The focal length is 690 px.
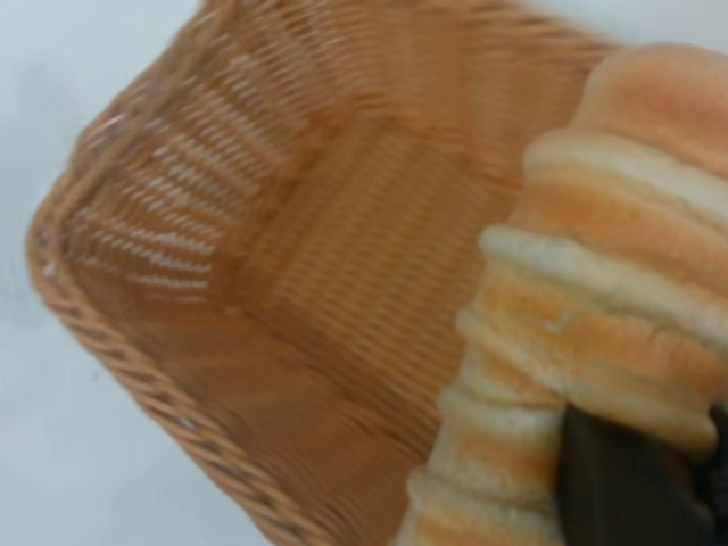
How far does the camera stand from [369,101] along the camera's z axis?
351mm

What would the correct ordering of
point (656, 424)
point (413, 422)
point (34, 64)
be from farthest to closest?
point (34, 64) > point (413, 422) > point (656, 424)

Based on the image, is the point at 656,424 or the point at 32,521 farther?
the point at 32,521

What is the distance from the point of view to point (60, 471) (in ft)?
1.129

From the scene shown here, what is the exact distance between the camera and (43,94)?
41.9cm

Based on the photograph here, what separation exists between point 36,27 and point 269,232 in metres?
0.224

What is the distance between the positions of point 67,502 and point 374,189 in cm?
21.3

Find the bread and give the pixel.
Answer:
(603, 273)

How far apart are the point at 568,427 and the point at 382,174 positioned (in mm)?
247

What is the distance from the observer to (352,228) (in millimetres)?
338

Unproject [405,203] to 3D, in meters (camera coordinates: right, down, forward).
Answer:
(0.023, -0.037, 0.333)

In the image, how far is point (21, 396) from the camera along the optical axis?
1.193ft

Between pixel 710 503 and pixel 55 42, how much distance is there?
44.0cm

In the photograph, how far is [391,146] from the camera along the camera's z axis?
1.130ft

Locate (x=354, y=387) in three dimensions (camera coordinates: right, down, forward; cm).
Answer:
(-0.2, 4.9, 31.4)

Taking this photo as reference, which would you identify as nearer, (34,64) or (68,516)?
(68,516)

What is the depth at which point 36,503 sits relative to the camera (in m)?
0.343

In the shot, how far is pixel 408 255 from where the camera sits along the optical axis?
1.064 ft
